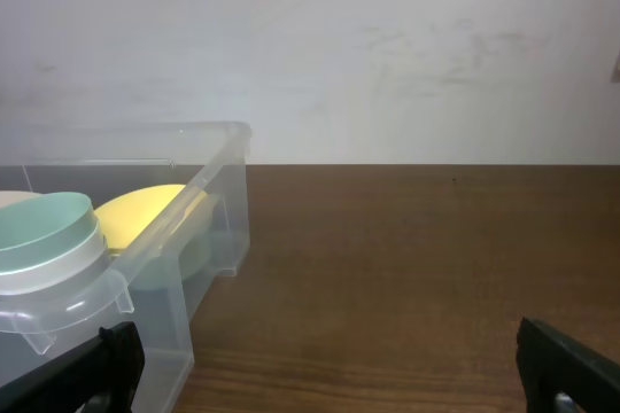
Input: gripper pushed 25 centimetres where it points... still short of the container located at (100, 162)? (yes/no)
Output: Yes
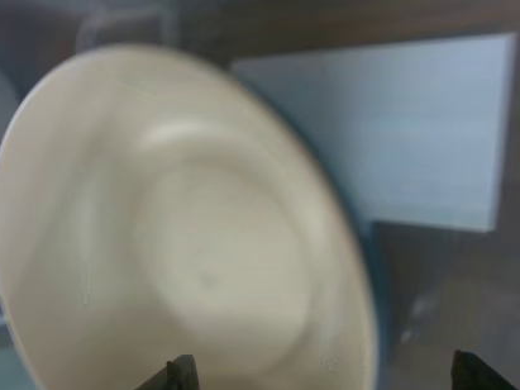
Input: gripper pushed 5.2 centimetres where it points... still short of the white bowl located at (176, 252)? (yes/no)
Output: Yes
